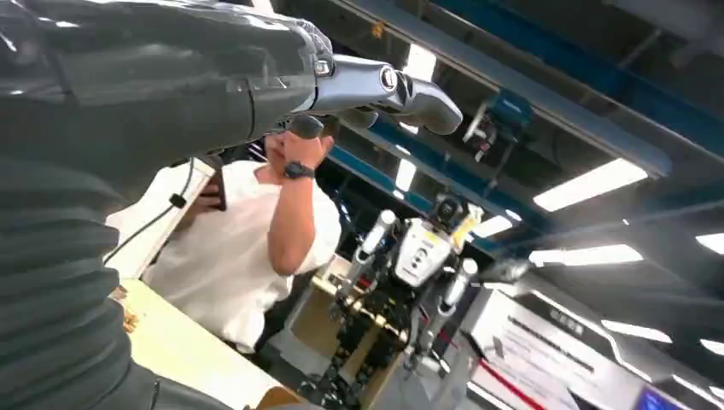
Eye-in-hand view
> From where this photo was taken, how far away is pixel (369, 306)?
It's 2.2 m away.
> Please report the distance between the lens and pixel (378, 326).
2.2 m or so.
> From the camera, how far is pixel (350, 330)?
2.2 m from the camera.
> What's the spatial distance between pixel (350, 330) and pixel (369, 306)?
Approximately 0.2 m.
